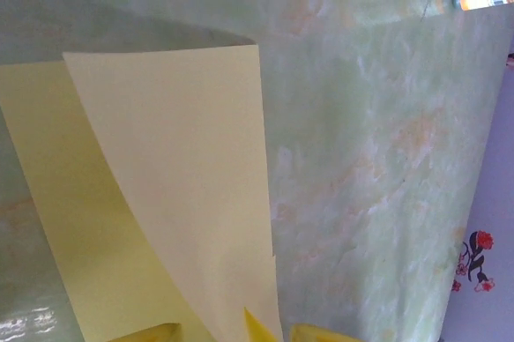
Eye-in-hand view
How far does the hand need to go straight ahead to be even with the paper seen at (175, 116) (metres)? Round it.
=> 0.05 m.
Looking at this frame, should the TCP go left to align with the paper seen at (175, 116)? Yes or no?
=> Yes.
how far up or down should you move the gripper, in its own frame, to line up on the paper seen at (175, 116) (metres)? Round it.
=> 0.04 m up.
